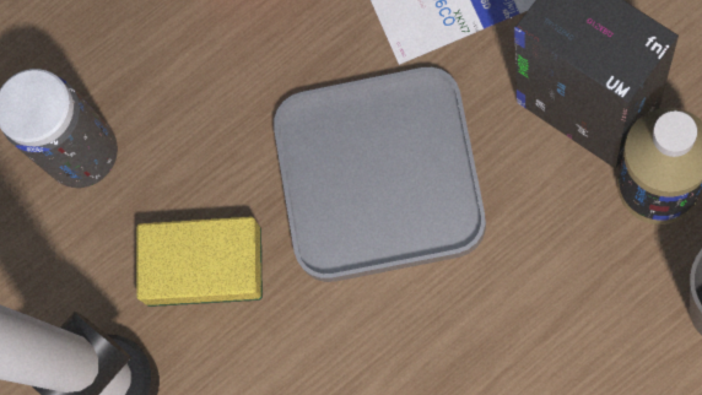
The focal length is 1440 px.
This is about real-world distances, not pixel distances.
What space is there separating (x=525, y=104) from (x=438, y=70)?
0.077 metres

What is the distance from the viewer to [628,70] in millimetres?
1007

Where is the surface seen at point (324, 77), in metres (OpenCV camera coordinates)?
(-0.022, -0.101, 1.216)

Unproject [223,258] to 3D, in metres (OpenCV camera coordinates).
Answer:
(-0.101, 0.049, 1.151)

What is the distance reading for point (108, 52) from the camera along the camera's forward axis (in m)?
1.246

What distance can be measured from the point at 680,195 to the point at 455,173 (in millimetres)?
196

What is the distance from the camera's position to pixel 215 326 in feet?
3.845

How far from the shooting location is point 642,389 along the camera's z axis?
1117 mm

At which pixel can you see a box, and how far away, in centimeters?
[590,63], 101.2 centimeters

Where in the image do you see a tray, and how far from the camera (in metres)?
[378,174], 1.185 metres

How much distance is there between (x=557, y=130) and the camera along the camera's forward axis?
117.9cm

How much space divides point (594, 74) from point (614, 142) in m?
0.110

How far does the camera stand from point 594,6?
102.2 centimetres

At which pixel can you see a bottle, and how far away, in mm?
[664, 164], 1036 mm

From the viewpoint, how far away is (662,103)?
1174 mm

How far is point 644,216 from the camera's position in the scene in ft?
3.722
